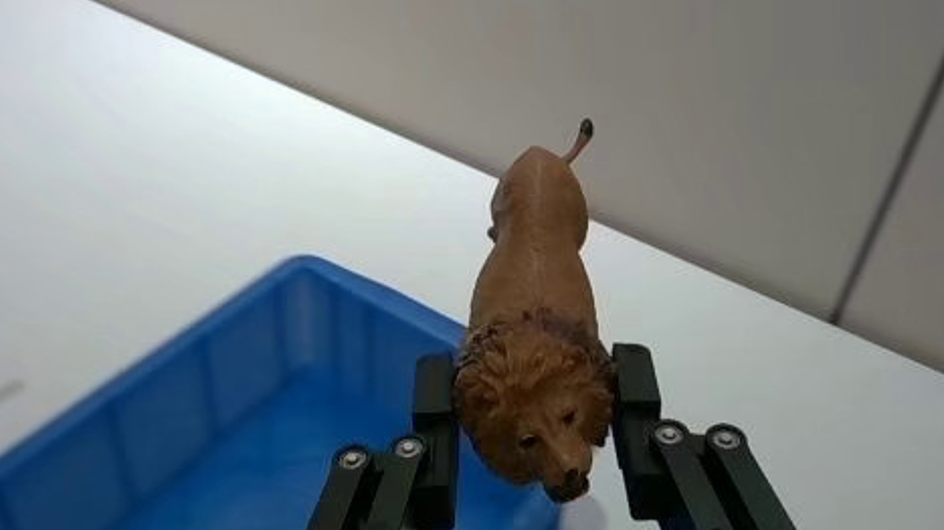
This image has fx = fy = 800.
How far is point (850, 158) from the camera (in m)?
0.470
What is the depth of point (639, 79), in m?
0.522
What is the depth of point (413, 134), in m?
0.648
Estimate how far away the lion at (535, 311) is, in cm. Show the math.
True size ~ 2.6 cm
Edge pixels: (469, 311), (595, 311)
Size in pixels = 595 - 469 = 126 px
Depth = focal length * true size / size in pixels = 800 * 2.6 / 126 = 16.5 cm
